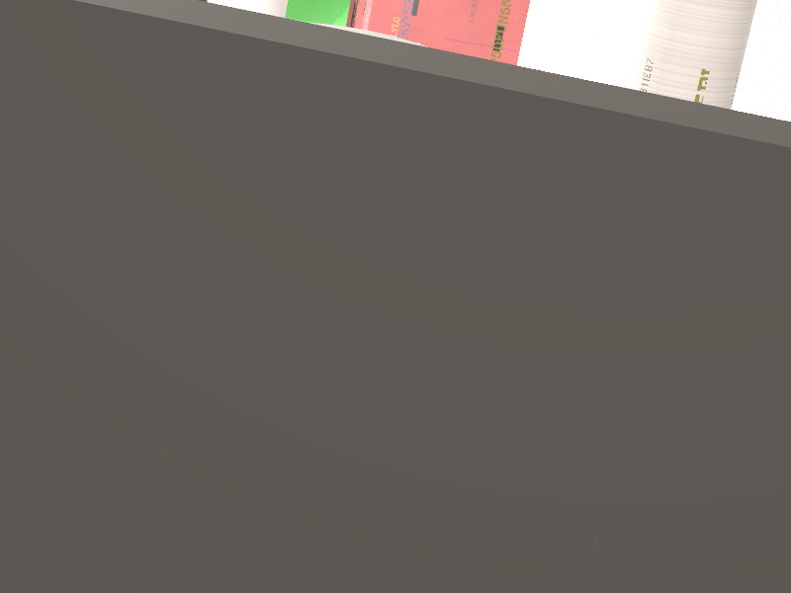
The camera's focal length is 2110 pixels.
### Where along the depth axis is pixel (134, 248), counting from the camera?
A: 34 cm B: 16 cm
A

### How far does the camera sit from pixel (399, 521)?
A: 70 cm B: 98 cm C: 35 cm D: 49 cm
C

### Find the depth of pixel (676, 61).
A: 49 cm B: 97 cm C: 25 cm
B

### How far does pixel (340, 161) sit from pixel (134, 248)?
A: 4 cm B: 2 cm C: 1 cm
A

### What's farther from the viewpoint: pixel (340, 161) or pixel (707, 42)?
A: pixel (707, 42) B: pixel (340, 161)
A

